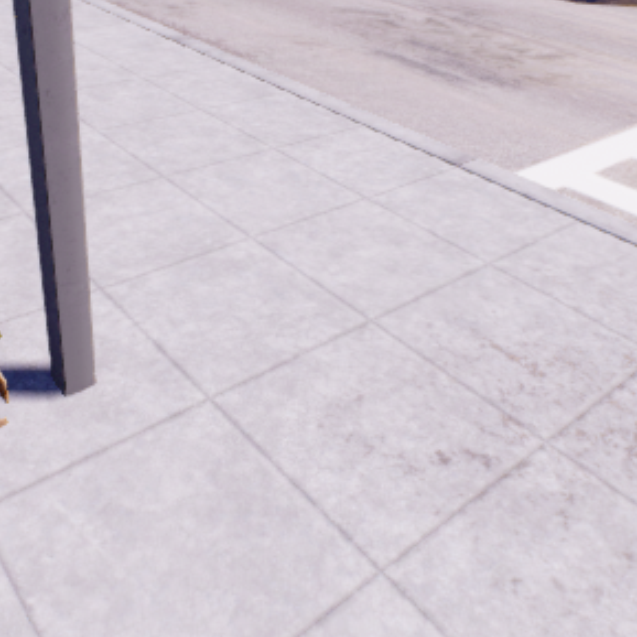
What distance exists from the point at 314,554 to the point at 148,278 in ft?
7.42

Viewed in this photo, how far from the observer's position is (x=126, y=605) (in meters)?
2.88

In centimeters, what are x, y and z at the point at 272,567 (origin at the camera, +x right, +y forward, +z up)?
(-21, 311, -102)

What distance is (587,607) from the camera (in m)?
3.17

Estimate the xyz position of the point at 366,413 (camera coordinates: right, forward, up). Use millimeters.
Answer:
(240, 3912, -483)

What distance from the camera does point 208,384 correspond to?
3937 millimetres

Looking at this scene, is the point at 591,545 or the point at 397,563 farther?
the point at 591,545

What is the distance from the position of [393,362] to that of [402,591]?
4.78 ft

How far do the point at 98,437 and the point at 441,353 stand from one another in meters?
2.06

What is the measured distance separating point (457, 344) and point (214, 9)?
10299 millimetres

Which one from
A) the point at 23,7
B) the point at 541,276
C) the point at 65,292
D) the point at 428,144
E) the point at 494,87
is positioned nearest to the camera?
the point at 23,7

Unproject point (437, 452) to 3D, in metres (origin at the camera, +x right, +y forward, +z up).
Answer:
(0.58, 3.75, -0.65)

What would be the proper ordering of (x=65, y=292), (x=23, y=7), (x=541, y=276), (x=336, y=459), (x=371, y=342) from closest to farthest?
(x=23, y=7) → (x=65, y=292) → (x=336, y=459) → (x=371, y=342) → (x=541, y=276)

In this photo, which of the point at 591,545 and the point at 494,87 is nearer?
the point at 591,545

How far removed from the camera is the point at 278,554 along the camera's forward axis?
3.16 m

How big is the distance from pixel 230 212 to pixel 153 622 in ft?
11.1

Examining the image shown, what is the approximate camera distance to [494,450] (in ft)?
12.5

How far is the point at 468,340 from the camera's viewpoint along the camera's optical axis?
4542 mm

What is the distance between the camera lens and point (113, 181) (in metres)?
5.78

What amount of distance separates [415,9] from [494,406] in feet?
39.0

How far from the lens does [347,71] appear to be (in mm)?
9906

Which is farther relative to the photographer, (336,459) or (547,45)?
(547,45)

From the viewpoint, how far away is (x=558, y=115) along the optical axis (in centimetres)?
910
